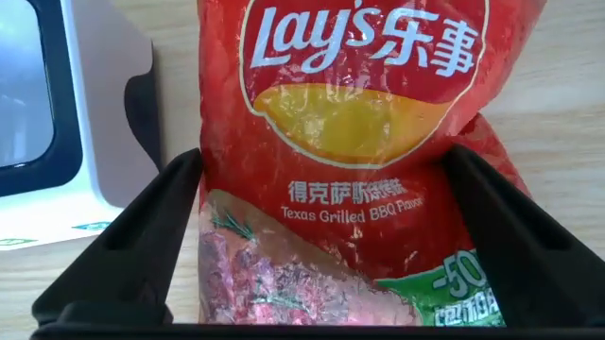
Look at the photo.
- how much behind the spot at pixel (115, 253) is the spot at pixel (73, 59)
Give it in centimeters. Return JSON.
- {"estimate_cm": 3.8}
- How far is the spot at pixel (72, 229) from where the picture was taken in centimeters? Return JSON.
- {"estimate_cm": 13.8}
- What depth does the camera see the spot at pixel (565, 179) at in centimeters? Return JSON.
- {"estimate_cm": 15.9}
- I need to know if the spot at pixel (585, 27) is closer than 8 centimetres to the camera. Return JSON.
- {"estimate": false}
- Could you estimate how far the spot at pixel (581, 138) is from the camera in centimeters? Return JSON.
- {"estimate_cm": 16.0}
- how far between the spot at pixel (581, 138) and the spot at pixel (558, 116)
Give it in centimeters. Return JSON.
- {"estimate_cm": 1.6}
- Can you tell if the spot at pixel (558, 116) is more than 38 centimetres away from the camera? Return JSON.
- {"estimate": false}
